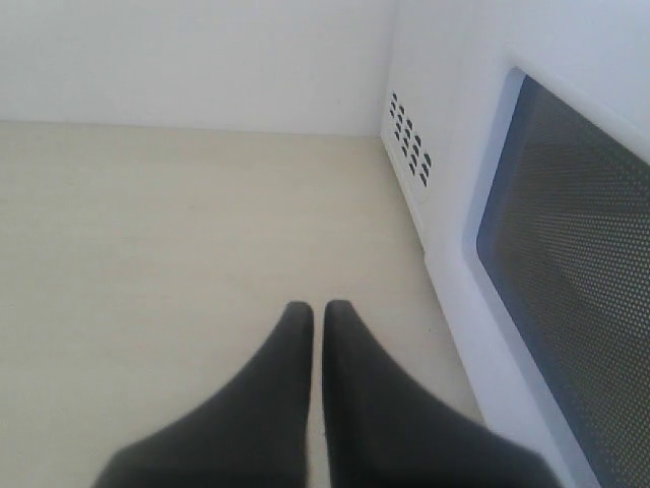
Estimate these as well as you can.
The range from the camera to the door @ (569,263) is 252 millimetres.
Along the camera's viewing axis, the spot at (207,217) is 513 millimetres out.
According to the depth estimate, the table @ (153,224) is 496 millimetres from the camera.
